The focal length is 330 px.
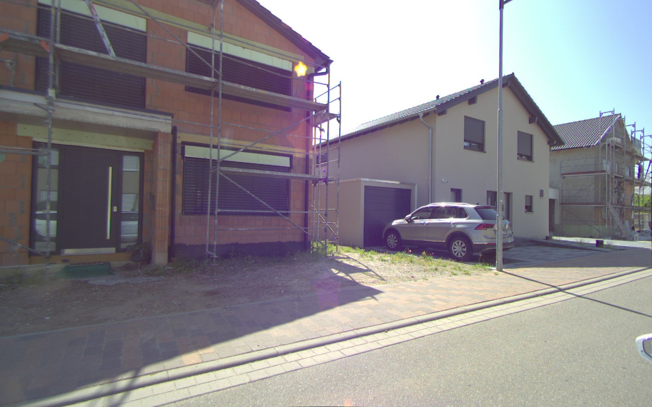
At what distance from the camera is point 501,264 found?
8.73m

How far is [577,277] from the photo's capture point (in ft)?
24.1

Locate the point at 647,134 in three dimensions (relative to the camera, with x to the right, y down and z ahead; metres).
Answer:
(26.85, -5.79, 28.14)

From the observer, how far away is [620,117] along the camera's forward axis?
23.6 meters

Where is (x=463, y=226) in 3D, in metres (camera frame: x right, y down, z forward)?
(3.87, 0.57, 9.56)

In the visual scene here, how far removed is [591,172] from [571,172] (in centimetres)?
147

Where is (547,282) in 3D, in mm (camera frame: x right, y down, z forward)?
(4394, 1476, 6717)

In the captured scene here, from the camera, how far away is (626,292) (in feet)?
20.3

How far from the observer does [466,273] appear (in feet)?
24.0

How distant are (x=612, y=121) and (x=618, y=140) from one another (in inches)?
58.7

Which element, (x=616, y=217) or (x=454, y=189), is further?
(x=616, y=217)

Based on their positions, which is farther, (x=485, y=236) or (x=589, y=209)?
(x=589, y=209)

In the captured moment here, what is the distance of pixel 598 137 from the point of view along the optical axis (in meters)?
24.0

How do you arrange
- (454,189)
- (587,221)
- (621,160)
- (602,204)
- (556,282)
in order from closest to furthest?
1. (556,282)
2. (454,189)
3. (602,204)
4. (587,221)
5. (621,160)

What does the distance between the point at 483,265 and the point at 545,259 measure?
8.94 ft

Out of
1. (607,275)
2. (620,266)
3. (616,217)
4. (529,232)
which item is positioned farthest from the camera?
(616,217)

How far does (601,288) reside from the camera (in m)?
6.36

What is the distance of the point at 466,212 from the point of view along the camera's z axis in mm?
9698

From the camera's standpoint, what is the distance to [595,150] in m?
23.5

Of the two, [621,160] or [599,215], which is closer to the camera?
[599,215]

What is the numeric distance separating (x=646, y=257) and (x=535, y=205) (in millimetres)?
7841

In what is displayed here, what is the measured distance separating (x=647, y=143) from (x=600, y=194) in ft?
29.6

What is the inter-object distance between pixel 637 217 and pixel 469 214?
32656mm
